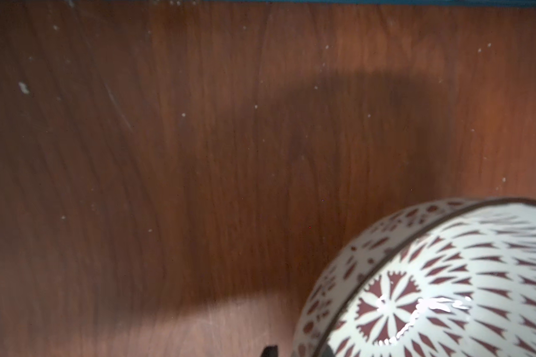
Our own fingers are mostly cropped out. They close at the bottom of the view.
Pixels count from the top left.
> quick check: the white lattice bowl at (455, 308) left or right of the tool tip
Right
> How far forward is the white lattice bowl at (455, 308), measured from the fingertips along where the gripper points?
3.2 cm
